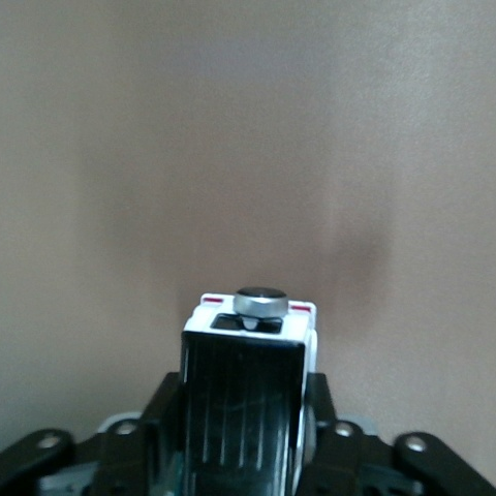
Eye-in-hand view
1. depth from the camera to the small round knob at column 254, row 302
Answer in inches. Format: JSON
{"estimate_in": 5.5}
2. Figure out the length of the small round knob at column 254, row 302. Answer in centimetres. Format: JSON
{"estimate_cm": 1.9}
